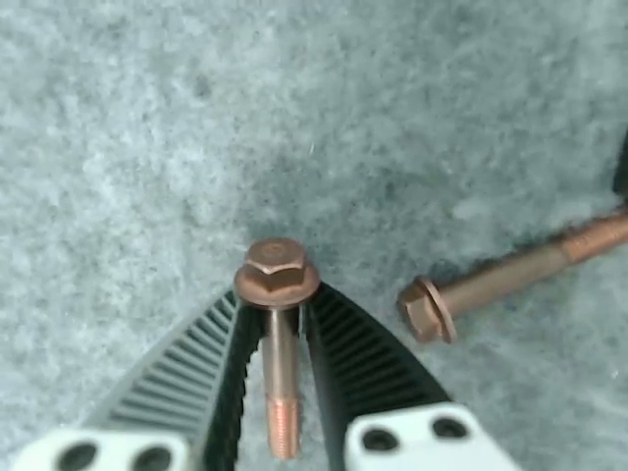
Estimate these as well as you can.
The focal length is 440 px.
the copper bolt seen at 279,276 depth value (metres) = 0.108
line length the spot at 95,336 to the copper bolt seen at 279,276 (metres) = 0.067
the spot at 95,336 distance from viewpoint (metres) = 0.135
the spot at 198,277–the spot at 332,402 distance (metres) = 0.061
which nearer the spot at 332,402 or the spot at 365,41 = spot at 332,402
the spot at 198,277 observed depth (metres) = 0.131
range to the spot at 474,349 (metres) = 0.136
